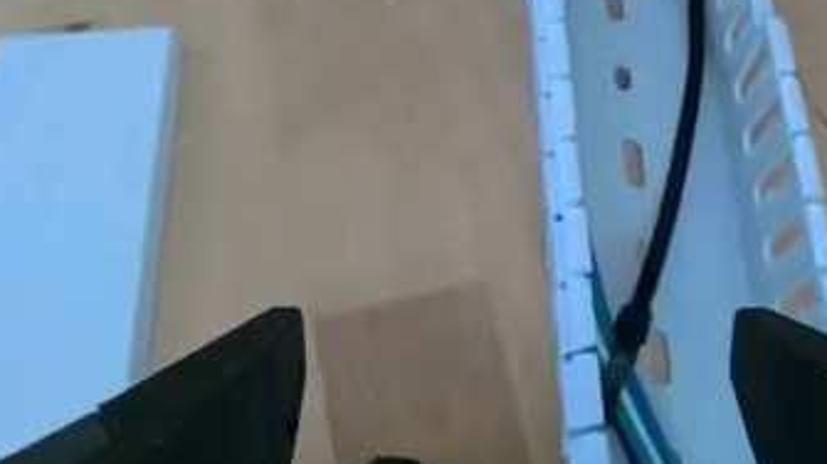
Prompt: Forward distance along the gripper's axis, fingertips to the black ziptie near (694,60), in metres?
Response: Looks like 0.122 metres.

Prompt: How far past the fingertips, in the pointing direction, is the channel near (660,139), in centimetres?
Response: I'd say 10.7 centimetres.

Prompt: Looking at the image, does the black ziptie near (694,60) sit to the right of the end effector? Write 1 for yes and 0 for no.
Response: 1

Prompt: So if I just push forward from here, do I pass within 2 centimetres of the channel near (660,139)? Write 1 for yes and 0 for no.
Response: 0

